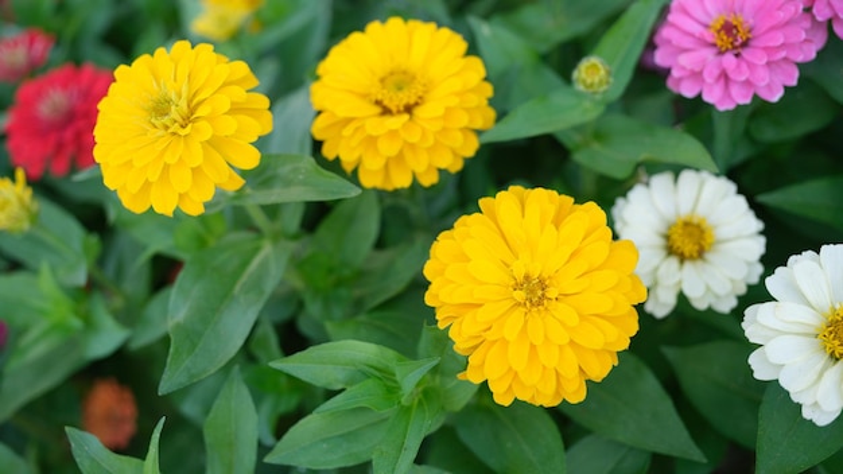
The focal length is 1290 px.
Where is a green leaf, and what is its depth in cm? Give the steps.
Location: (218, 305)
Edges: (162, 393), (261, 239)
Size in pixels = √((261 − 162)² + (393 − 239)²) = 183 px
Physical size ≈ 6.9 cm
Distance from the camera = focal length × physical size ÷ size in pixels = 1290 × 6.9 ÷ 183 = 48.6 cm
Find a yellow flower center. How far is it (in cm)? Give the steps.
Location: (399, 92)
Edges: (375, 101), (423, 82)
Size in pixels = √((423 − 375)² + (101 − 82)²) = 52 px
Physical size ≈ 1.9 cm
Distance from the camera = focal length × physical size ÷ size in pixels = 1290 × 1.9 ÷ 52 = 47.1 cm
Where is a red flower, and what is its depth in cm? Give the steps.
Location: (55, 120)
Edges: (26, 171), (89, 65)
Size in pixels = √((89 − 26)² + (171 − 65)²) = 123 px
Physical size ≈ 5.5 cm
Distance from the camera = focal length × physical size ÷ size in pixels = 1290 × 5.5 ÷ 123 = 57.7 cm
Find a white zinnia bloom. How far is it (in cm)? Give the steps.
Location: (691, 240)
Edges: (636, 185), (744, 292)
Size in pixels = √((744 − 636)² + (292 − 185)²) = 152 px
Physical size ≈ 5.6 cm
Distance from the camera = focal length × physical size ÷ size in pixels = 1290 × 5.6 ÷ 152 = 47.5 cm
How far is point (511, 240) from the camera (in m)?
0.42
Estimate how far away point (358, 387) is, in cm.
43.0
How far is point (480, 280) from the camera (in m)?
0.41
